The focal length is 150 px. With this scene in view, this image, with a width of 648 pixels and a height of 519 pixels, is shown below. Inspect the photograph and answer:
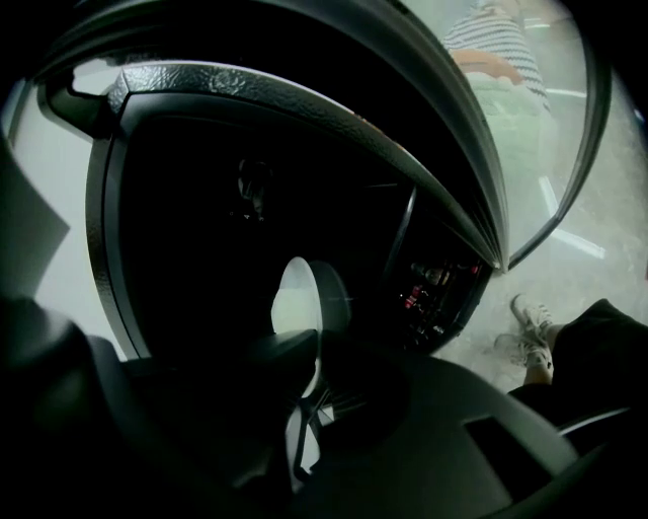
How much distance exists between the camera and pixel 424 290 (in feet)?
1.84
